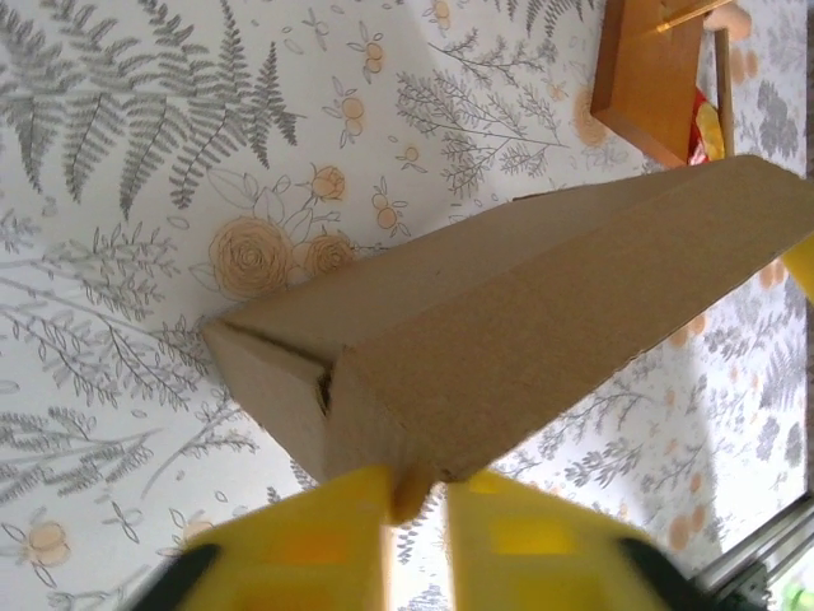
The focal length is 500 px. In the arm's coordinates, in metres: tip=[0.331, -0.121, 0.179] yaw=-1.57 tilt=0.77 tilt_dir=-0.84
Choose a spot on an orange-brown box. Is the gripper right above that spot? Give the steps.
Orange-brown box: pixel (649, 77)
Going straight down, the gripper lands at: (373, 466)
Error right in the picture ≈ 0.336 m
Error up in the picture ≈ 0.229 m
Picture right, in the arm's axes = (cos(yaw), sin(yaw)) = (cos(-1.57), sin(-1.57)) = (0.001, -1.000)
Picture up, in the arm's axes = (-sin(yaw), cos(yaw)) = (1.000, 0.001)
Move = error right × picture right + error up × picture up = 0.336 × (0.001, -1.000) + 0.229 × (1.000, 0.001) = (0.229, -0.336) m
New position = tip + move = (0.331, -0.121) + (0.229, -0.336) = (0.560, -0.457) m
Length of the move = √(0.229² + (-0.336)²) = 0.407 m
Lined up (within 0.02 m)? 0.407 ≥ 0.02, so no
